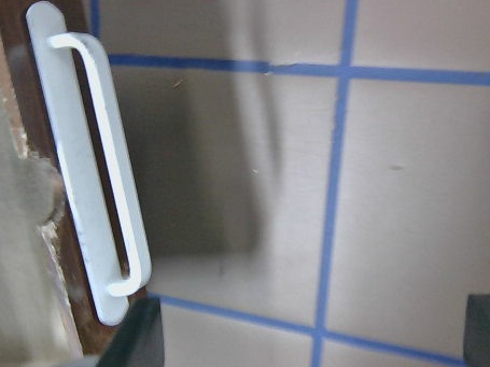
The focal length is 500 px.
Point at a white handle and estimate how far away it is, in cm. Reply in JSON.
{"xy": [53, 43], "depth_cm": 29.4}
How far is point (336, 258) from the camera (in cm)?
43.6
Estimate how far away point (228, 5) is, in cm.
41.3
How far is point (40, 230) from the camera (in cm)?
29.4
